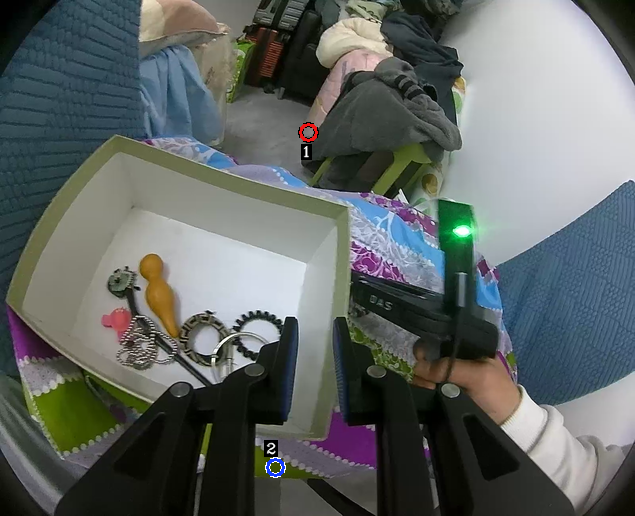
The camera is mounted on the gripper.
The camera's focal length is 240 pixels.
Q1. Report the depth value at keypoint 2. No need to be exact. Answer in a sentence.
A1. From where the picture was taken, keypoint 2 is about 17 cm away.

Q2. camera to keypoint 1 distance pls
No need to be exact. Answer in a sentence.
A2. From the viewpoint of this photo, keypoint 1 is 106 cm away.

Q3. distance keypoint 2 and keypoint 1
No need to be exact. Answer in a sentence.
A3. In the real scene, keypoint 2 and keypoint 1 are separated by 121 cm, point to point.

